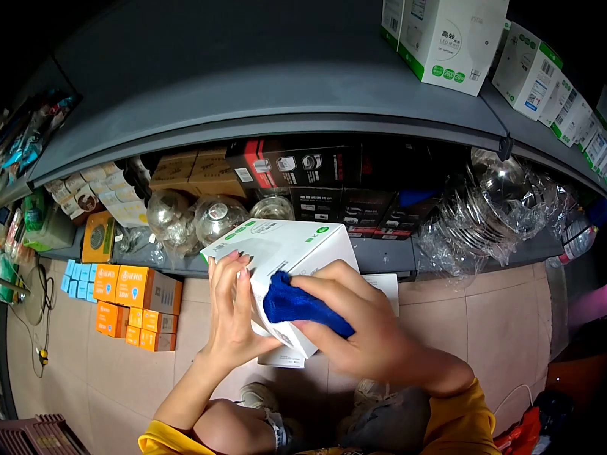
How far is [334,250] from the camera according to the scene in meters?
0.23

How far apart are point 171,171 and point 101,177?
20.3cm

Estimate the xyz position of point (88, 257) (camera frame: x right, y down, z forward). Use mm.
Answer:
(-760, 108, 564)

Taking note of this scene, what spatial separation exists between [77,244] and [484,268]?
136.8 cm

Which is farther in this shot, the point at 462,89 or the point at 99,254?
the point at 99,254

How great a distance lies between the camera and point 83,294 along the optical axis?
1.640 ft

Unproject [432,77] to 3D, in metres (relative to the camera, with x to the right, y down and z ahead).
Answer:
(0.176, -0.195, 0.226)

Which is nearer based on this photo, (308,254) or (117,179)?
(308,254)

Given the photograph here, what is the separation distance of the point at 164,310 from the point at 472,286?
3.433 ft

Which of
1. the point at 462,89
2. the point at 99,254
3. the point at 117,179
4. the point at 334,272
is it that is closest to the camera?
the point at 334,272

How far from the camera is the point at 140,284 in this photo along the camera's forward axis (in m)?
0.51

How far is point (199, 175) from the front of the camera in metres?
0.51

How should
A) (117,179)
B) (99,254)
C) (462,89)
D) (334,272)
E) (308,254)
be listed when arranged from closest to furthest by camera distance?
(334,272), (308,254), (462,89), (117,179), (99,254)

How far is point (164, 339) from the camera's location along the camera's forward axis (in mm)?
567

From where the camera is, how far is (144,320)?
0.54 metres

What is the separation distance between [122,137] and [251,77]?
0.606ft

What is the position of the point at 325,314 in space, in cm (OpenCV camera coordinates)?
(1.6, 5.9, 15.2)

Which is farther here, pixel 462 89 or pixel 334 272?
pixel 462 89

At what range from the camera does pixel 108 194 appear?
1.572 feet

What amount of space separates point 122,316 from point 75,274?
292 mm

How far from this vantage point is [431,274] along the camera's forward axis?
55.1 cm

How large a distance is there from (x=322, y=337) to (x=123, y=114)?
14.55 inches

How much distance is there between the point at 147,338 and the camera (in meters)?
0.52
